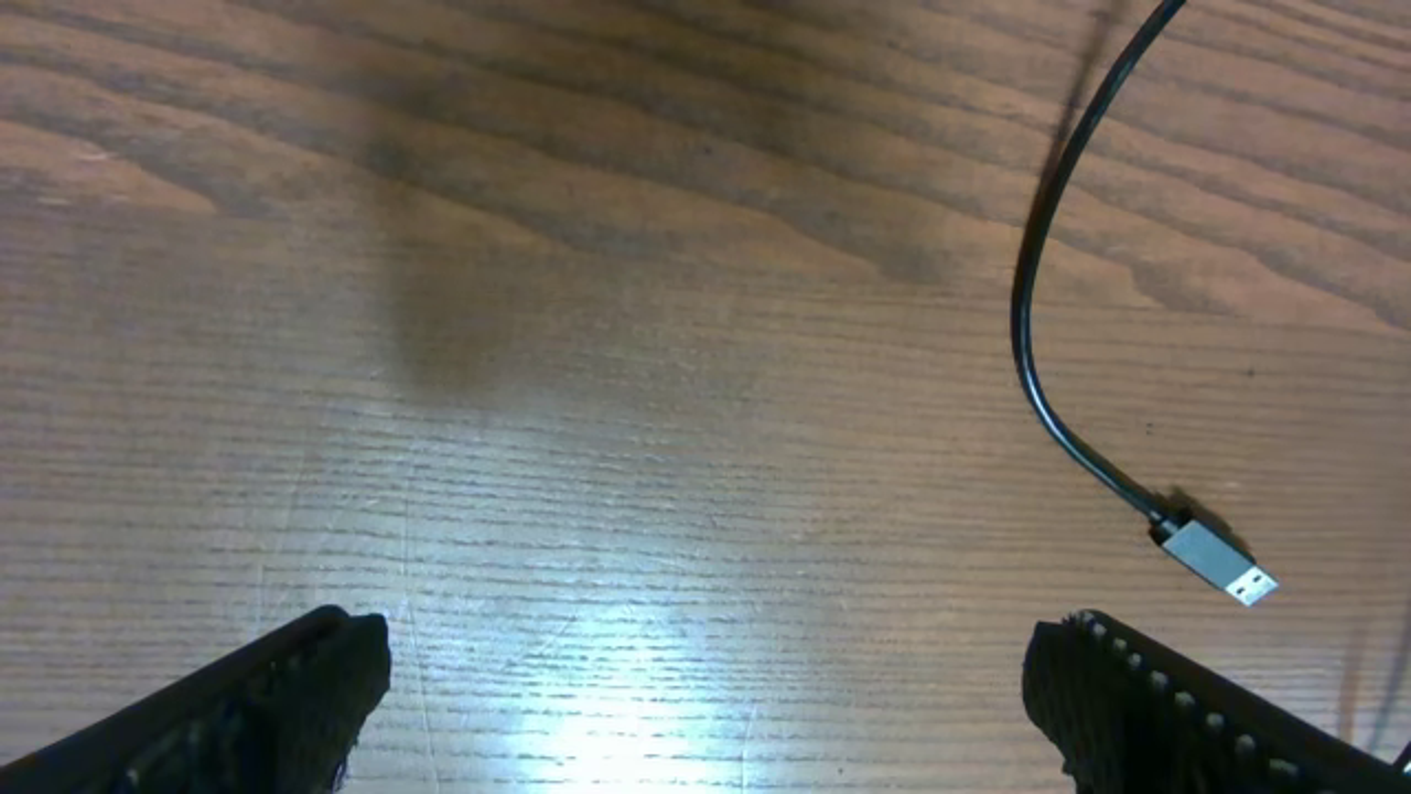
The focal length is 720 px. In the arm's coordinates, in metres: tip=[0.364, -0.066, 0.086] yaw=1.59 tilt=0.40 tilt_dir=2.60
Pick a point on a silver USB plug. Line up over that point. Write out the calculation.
Silver USB plug: pixel (1218, 561)
Spot straight below the gripper: (627, 485)
Offset right in the image ≈ 0.178 m
Offset up in the image ≈ -0.029 m
Image right, in the arm's axes = (cos(yaw), sin(yaw)) = (cos(1.59), sin(1.59)) = (-0.019, 1.000)
Image up, in the arm's axes = (-sin(yaw), cos(yaw)) = (-1.000, -0.019)
Move = offset right × image right + offset up × image up = 0.178 × (-0.019, 1.000) + (-0.029) × (-1.000, -0.019) = (0.026, 0.179) m
Target = tip + move = (0.364, -0.066) + (0.026, 0.179) = (0.390, 0.113) m
Distance to move = √(0.026² + 0.179²) = 0.181 m
Lined up already (within 0.02 m)? 0.181 ≥ 0.02, so no
